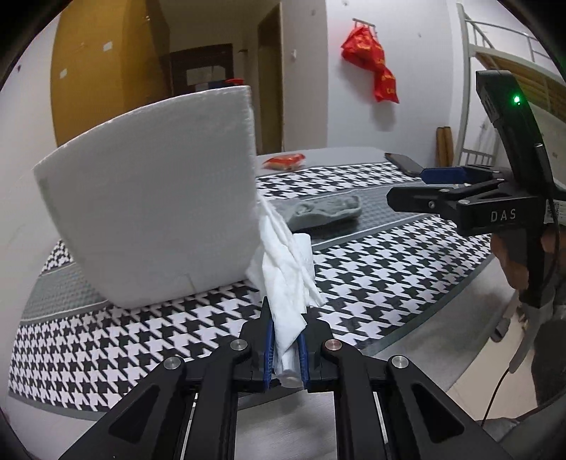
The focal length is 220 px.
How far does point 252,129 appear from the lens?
0.421 ft

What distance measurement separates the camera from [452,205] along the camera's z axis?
0.321 ft

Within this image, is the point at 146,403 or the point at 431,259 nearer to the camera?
the point at 146,403

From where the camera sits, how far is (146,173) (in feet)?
0.369

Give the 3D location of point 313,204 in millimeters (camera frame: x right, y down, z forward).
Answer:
(36, -52, 267)

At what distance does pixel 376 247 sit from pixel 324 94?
1.392m

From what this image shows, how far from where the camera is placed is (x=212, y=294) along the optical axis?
190mm

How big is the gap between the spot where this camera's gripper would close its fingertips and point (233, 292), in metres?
0.077

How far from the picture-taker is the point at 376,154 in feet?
1.835

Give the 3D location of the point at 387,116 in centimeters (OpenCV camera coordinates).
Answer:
(80.3, -101.6, 134.7)

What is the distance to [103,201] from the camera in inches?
4.25

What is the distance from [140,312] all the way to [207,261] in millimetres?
91

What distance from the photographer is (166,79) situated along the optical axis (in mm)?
2084

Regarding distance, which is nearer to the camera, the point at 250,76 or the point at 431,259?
the point at 431,259

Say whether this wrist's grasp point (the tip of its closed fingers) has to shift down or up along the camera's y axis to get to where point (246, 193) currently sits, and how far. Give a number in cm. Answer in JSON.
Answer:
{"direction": "up", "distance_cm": 7.2}

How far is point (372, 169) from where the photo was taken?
1.482ft

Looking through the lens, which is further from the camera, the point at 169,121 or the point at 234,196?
the point at 234,196

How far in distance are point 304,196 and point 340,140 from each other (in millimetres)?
1275

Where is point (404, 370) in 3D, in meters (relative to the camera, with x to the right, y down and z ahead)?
(0.043, 0.044, 0.060)

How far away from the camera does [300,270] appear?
0.408ft

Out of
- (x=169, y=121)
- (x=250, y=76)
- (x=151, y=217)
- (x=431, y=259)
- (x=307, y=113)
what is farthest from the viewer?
(x=250, y=76)

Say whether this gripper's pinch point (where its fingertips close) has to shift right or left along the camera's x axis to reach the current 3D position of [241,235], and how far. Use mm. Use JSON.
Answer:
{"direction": "left", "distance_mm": 34}

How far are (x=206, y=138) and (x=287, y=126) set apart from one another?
6.760 ft

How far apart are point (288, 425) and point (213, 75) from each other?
4.034 m

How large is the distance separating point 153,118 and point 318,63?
5.109 ft

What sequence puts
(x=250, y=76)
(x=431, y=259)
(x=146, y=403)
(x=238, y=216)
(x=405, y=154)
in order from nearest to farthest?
(x=146, y=403) → (x=238, y=216) → (x=431, y=259) → (x=405, y=154) → (x=250, y=76)

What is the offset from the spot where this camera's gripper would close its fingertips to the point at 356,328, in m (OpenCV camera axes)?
(0.057, 0.030, 0.028)
